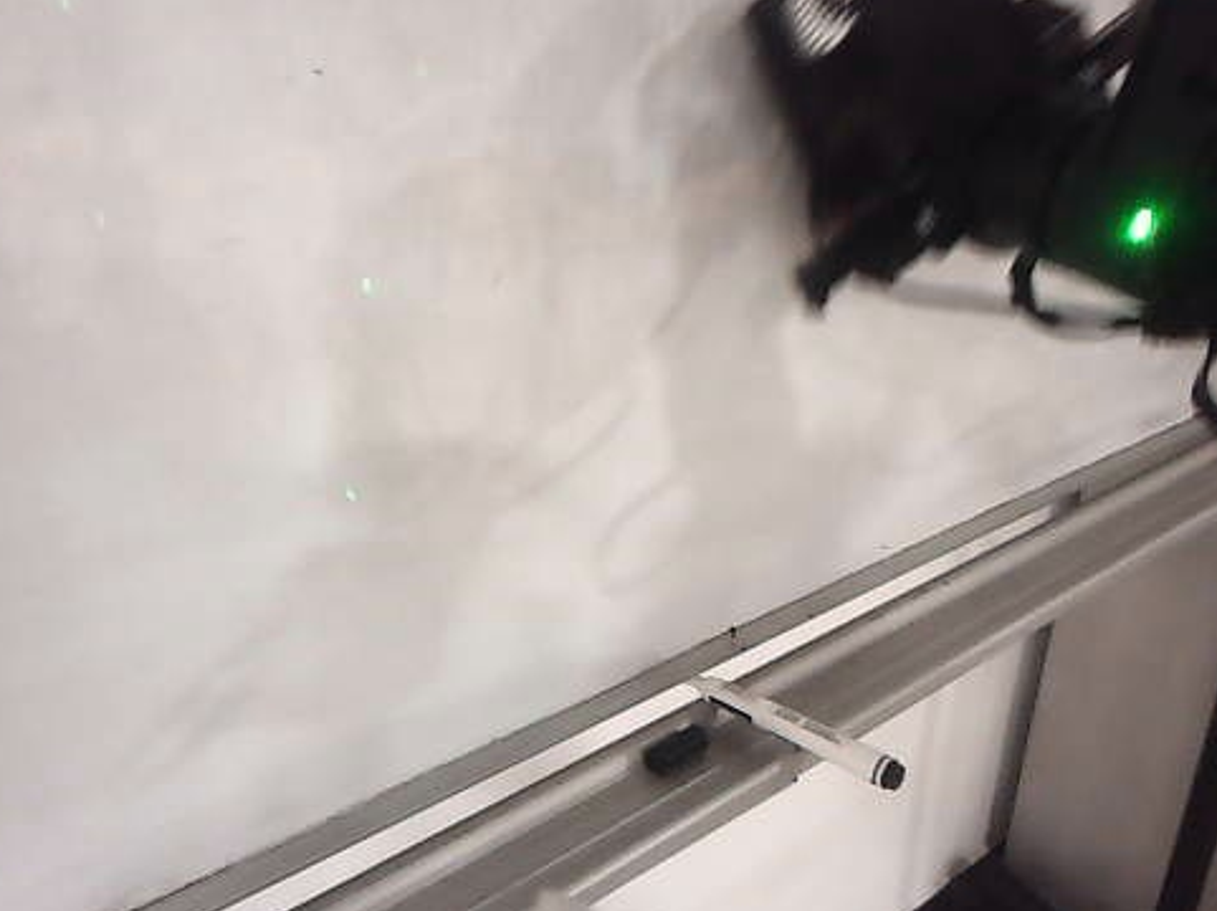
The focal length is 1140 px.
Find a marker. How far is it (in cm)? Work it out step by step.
Pixel: (853, 755)
Edges: (702, 678), (902, 782)
Size in the image = √((902 - 702)² + (782 - 678)²) = 225 px
Physical size ≈ 11.6 cm
Distance from the camera = focal length · physical size / size in the image = 1140 · 11.6 / 225 = 58.8 cm
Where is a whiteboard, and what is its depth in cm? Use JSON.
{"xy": [320, 375], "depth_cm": 39.4}
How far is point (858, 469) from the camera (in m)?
0.656
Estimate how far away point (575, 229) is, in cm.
44.5
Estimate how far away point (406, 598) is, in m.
0.460
